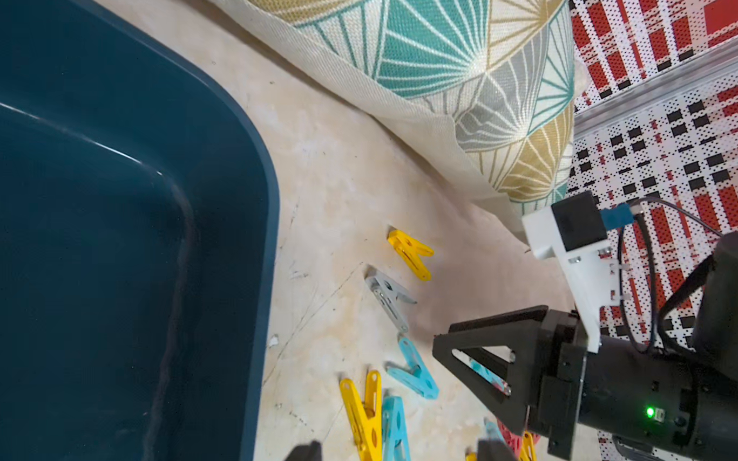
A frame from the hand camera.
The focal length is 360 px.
Which lies at a shorter distance from the camera: pixel [403, 116] or pixel [392, 252]?
=> pixel [403, 116]
Which one is less deep in the scene, pixel [441, 318] or pixel [589, 68]?
=> pixel [441, 318]
Estimate how far from the lens pixel [266, 22] is. Give it in inches. Number only.
=> 8
What distance separates pixel [634, 143] from pixel [403, 116]? Give it in inches. Number only.
=> 27
